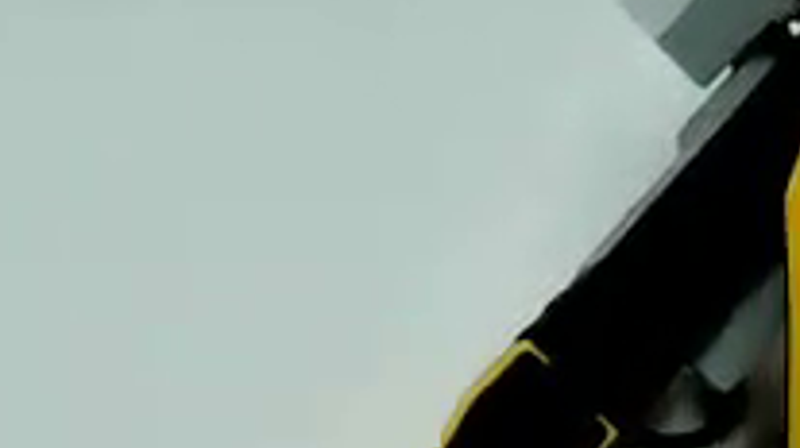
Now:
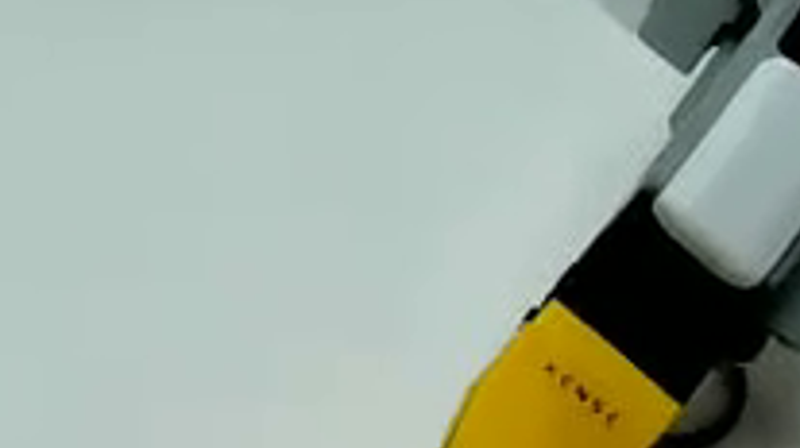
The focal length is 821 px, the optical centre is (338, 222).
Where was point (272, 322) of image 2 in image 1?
[255, 295]
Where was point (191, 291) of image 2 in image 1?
[172, 258]
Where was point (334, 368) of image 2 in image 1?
[317, 346]
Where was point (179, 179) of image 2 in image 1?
[168, 147]
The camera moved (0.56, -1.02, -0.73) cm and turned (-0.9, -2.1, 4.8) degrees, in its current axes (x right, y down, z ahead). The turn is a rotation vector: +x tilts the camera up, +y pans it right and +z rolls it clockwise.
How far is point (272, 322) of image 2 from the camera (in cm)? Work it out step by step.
In image 1: (255, 295)
Lens distortion: small
Corrected for the turn = (255, 295) rotated by (0.9, 2.1, -4.8) degrees = (291, 287)
Parallax in y = 287 − 322 = -35 px
Pixels from centre = 287 − 222 = 65 px
Depth = (focal length × move down − pixels from centre × move ahead) / parallax = (821 × (-1.02) − 65 × (-0.73)) / (-35) = (-837.42 − (-47.45)) / (-35) = -789.97 / (-35) = 22.6 cm
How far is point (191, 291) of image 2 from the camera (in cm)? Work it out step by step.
In image 1: (172, 258)
Lens distortion: small
Corrected for the turn = (172, 258) rotated by (0.9, 2.1, -4.8) degrees = (206, 257)
Parallax in y = 257 − 291 = -34 px
Pixels from centre = 257 − 222 = 35 px
Depth = (focal length × move down − pixels from centre × move ahead) / parallax = (821 × (-1.02) − 35 × (-0.73)) / (-34) = (-837.42 − (-25.55)) / (-34) = -811.87 / (-34) = 23.9 cm
